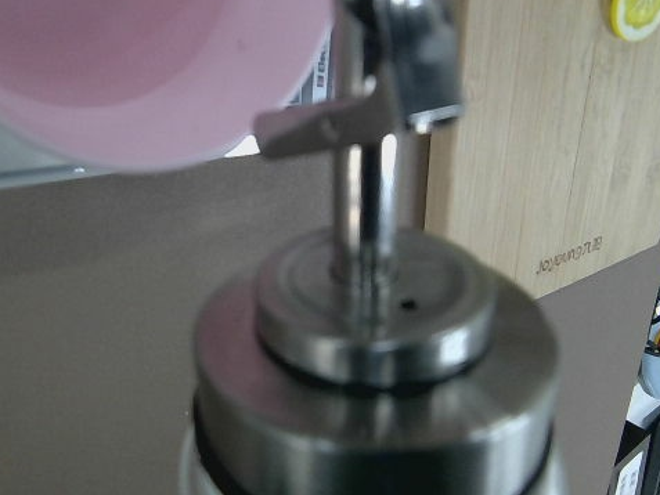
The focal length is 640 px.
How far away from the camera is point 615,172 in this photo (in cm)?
41.8

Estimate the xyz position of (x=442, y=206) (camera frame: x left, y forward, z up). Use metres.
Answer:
(-0.058, 0.334, 0.021)

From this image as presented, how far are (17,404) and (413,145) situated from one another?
0.211 metres

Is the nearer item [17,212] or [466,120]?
[17,212]

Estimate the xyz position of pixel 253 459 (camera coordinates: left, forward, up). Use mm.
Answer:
(15, 128, -42)

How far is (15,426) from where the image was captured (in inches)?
9.48

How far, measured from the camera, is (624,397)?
0.599m

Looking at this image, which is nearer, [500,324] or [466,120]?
[500,324]

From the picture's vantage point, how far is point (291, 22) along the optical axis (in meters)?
0.124

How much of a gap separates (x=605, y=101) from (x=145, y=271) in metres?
0.286

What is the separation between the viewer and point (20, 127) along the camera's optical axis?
9.4cm

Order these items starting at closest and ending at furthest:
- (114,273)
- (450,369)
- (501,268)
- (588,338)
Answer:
(450,369) < (114,273) < (501,268) < (588,338)

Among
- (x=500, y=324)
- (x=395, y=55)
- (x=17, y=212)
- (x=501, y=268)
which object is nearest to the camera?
(x=395, y=55)

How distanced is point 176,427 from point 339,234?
0.185 metres

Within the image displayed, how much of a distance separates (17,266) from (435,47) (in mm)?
172

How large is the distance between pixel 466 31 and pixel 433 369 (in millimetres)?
209

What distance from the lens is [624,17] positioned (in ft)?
1.158

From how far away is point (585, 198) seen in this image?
0.407 meters

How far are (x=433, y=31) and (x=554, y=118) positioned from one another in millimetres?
268

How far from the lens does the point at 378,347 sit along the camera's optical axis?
0.128 metres

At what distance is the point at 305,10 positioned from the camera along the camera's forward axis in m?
0.123

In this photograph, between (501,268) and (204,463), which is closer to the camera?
(204,463)

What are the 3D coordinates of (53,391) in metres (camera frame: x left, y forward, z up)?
(0.108, 0.246, -0.056)
